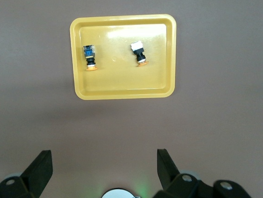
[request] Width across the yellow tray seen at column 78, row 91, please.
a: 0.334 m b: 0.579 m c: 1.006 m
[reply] a
